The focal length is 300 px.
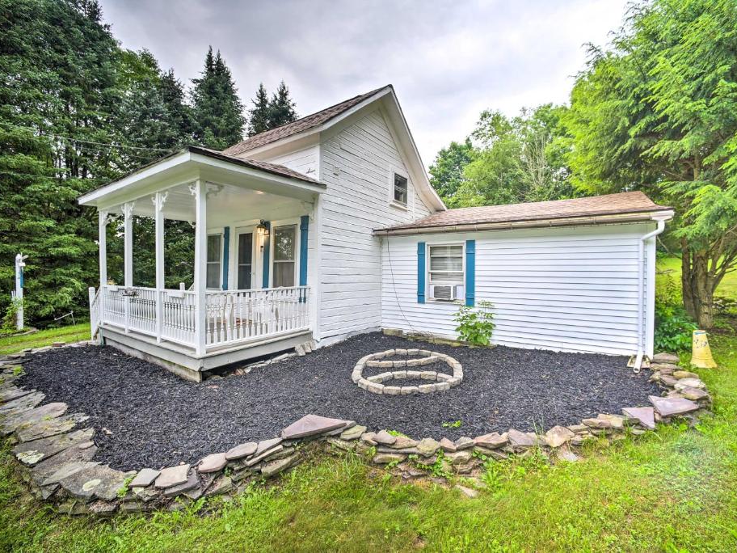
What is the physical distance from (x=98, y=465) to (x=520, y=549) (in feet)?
11.6

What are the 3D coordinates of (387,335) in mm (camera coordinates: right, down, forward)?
(486, 1514, 7751)

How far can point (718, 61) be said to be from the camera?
18.2ft

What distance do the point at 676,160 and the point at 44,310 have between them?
61.0ft

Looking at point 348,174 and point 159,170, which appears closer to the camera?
point 159,170

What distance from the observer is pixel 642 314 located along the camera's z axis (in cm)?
527

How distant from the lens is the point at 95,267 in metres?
11.9

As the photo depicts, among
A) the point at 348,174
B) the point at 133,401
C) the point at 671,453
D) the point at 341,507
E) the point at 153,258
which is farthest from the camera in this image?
the point at 153,258

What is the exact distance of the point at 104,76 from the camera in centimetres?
1333

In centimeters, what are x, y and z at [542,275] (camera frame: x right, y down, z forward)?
(350, -3, 606)

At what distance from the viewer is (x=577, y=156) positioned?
8932 mm

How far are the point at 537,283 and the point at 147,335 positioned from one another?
7.76 m

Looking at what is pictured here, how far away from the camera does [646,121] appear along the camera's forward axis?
6.79 meters

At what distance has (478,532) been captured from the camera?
2.11m

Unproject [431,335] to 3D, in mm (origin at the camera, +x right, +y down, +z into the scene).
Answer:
(1517, 1429, 7315)

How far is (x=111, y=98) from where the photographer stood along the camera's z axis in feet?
44.7

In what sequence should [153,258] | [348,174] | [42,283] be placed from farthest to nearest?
[153,258]
[42,283]
[348,174]

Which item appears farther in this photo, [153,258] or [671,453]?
[153,258]

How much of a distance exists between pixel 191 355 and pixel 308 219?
11.2 feet

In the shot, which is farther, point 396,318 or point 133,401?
point 396,318

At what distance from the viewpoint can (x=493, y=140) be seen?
23.4m

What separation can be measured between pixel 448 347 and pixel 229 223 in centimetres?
684

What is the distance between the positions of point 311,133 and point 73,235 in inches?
423
